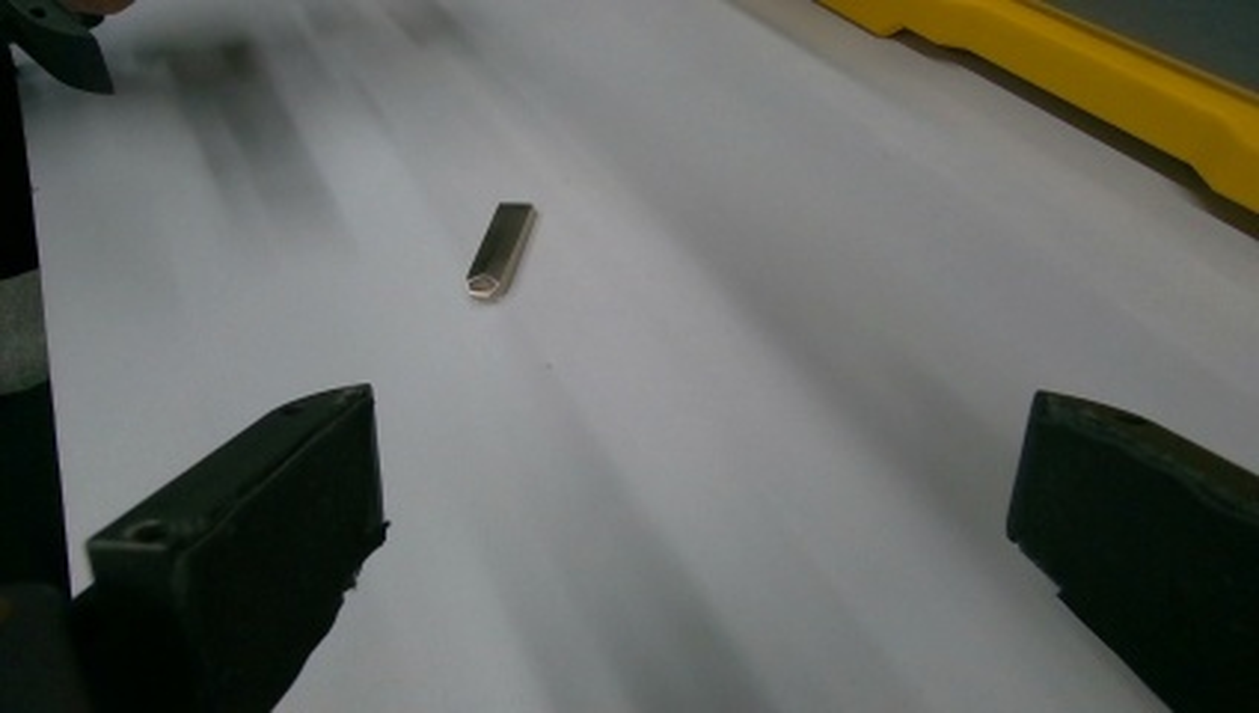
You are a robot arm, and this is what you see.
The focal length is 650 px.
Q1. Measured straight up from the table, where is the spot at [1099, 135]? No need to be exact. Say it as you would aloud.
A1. zero centimetres

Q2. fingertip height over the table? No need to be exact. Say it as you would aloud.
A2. five centimetres

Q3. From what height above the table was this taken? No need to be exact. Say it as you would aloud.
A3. fifteen centimetres

